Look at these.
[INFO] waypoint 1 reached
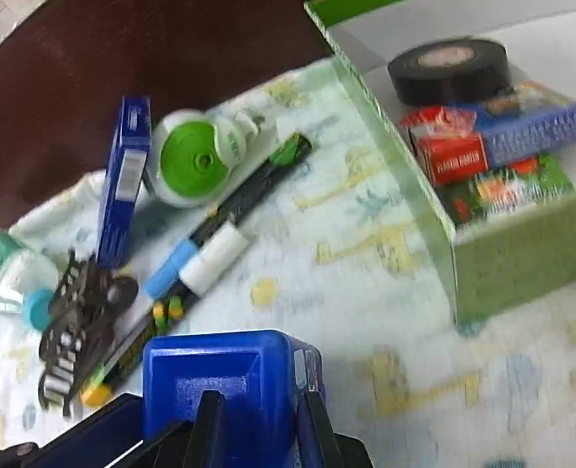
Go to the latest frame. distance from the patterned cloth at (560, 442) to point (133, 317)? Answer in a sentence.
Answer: It's about 23.4 cm.
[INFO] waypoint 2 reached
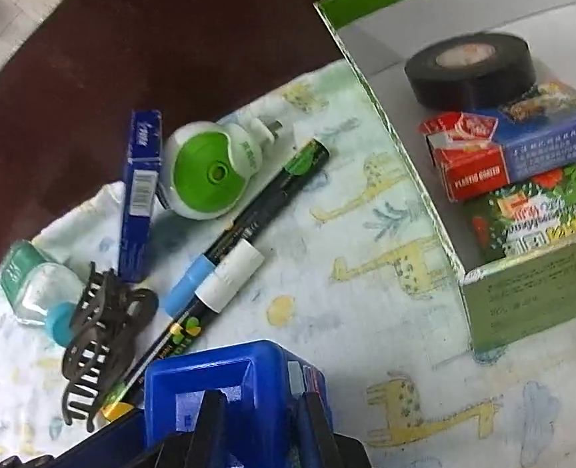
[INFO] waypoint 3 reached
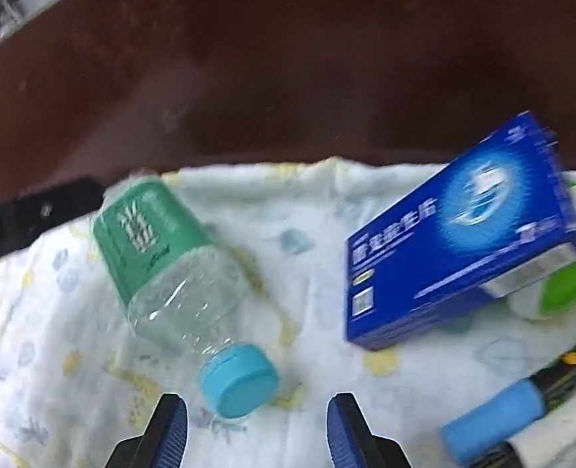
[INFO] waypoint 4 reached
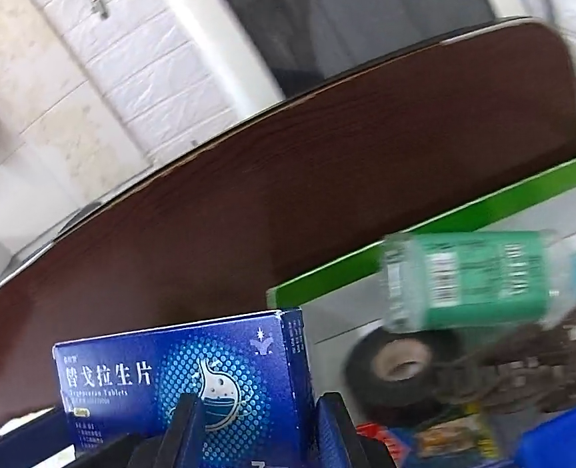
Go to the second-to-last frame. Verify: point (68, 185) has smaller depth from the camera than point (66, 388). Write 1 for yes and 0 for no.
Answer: 1
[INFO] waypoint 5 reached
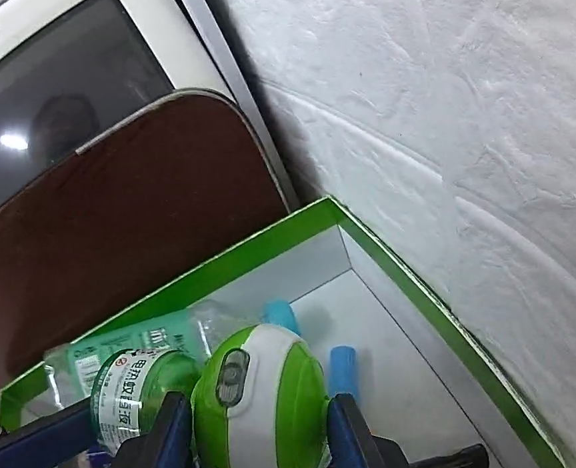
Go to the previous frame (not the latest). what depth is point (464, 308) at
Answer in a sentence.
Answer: That's 19.5 cm.
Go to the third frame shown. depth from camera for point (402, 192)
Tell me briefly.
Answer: Looks like 21.0 cm.
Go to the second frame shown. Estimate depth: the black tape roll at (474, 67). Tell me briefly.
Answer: 18.2 cm, roughly.
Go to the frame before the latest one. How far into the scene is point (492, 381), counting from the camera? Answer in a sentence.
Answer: The camera is 18.8 cm from point (492, 381).
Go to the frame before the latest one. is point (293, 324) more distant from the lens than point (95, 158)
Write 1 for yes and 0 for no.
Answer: 0
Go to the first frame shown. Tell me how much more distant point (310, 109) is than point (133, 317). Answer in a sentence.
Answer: Depth difference is 4.3 cm.
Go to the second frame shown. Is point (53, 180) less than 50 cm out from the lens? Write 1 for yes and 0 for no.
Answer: 1
